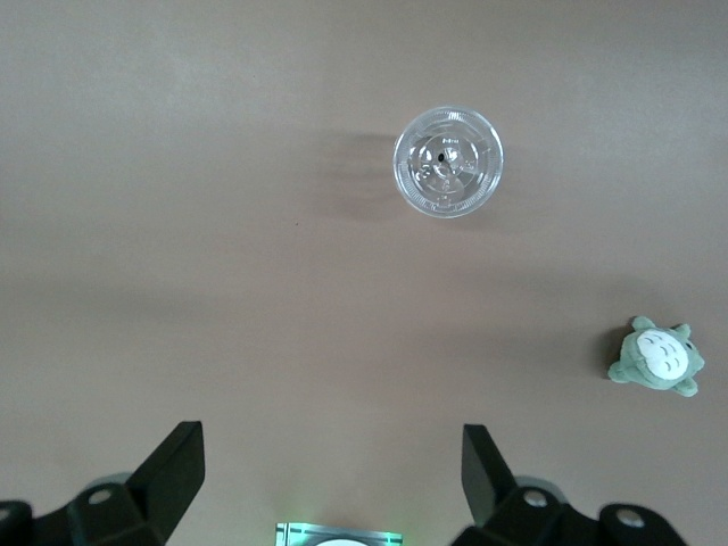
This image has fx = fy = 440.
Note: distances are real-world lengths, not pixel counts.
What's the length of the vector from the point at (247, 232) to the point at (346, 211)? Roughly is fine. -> approx. 13 cm
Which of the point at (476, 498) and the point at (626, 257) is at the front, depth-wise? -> the point at (476, 498)
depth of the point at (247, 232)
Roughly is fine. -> approx. 56 cm
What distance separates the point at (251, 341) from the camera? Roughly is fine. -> approx. 60 cm
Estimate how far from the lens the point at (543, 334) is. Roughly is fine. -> approx. 59 cm
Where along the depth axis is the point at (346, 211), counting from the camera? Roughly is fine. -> approx. 55 cm
